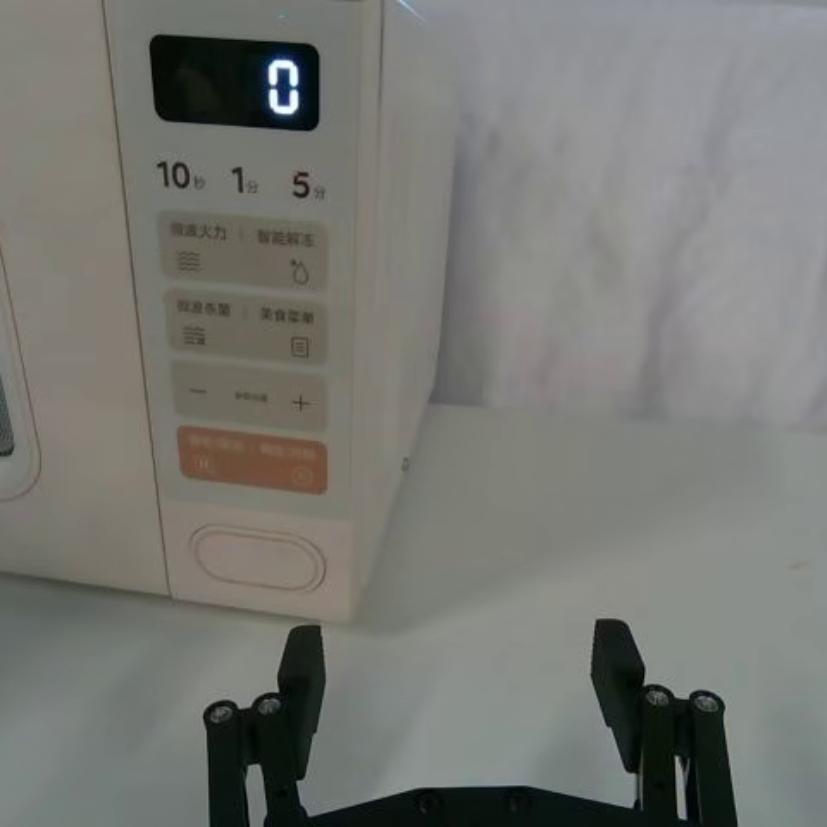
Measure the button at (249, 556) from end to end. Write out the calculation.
Real size ~ 5.6 cm
Edge pixels: (191, 549), (324, 567)
Apparent size = sqrt((324 - 191)**2 + (567 - 549)**2) = 134 px
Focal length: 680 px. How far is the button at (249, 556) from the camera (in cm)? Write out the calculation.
Depth = focal length * real size / apparent size = 680 * 5.6 / 134 = 28.4 cm
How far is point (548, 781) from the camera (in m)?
0.24
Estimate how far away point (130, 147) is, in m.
0.22
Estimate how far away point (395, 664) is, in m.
0.29
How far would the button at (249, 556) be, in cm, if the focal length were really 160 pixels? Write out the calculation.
Depth = focal length * real size / apparent size = 160 * 5.6 / 134 = 6.7 cm
